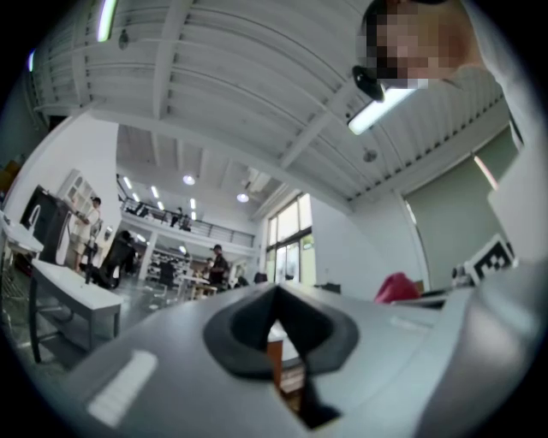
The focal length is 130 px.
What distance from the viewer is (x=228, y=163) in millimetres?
5582

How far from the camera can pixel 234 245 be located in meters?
6.473

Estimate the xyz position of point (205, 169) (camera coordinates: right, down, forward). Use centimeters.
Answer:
(-354.1, -256.2, 588.1)

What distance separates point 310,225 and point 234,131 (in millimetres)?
3508

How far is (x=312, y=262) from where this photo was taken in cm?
371.6

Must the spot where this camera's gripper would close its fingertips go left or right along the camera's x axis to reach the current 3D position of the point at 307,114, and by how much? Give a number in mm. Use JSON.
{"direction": "right", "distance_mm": 396}

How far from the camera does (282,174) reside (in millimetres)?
1847

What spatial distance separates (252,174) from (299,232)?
9.974 ft

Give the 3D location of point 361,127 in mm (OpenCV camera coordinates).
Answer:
(935, -994, 1039)

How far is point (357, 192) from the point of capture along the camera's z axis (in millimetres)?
2445

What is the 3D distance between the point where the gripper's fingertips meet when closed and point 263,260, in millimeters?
6303

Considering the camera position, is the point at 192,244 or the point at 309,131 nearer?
the point at 309,131

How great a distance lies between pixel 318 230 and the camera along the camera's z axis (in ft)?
11.339

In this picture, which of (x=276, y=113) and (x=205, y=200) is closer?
(x=276, y=113)

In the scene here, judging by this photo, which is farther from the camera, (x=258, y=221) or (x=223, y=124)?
(x=258, y=221)

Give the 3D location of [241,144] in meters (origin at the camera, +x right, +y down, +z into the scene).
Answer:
(-0.451, -1.029, 1.570)

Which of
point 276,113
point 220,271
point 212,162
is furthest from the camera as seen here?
point 212,162

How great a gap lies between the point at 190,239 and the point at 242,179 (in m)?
3.972

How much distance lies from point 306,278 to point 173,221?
645.8cm

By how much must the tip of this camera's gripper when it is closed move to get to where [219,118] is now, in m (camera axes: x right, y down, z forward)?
(-0.708, -1.356, 1.215)

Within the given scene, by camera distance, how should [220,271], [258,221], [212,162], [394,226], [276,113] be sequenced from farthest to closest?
[258,221]
[212,162]
[220,271]
[394,226]
[276,113]

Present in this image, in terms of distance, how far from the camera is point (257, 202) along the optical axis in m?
7.674

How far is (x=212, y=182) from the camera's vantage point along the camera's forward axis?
6.644m

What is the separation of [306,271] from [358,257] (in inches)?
75.92

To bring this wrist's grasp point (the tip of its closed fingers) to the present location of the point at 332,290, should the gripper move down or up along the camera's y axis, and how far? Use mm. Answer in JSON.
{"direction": "down", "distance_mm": 1203}

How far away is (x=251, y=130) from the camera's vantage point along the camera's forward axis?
1499 millimetres

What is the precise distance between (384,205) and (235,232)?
21.402 feet
